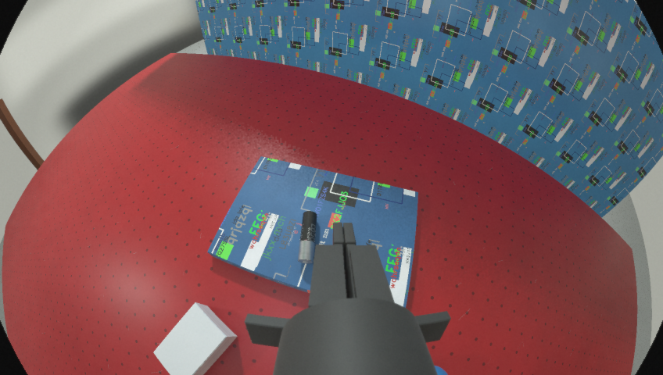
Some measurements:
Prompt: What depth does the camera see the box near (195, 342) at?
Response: approx. 13.4 cm

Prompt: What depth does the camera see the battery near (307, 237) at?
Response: approx. 19.9 cm

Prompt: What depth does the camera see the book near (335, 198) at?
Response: approx. 24.3 cm

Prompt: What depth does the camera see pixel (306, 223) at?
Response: approx. 20.8 cm

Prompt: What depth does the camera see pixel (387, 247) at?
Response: approx. 21.0 cm

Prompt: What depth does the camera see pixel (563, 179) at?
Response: approx. 41.4 cm

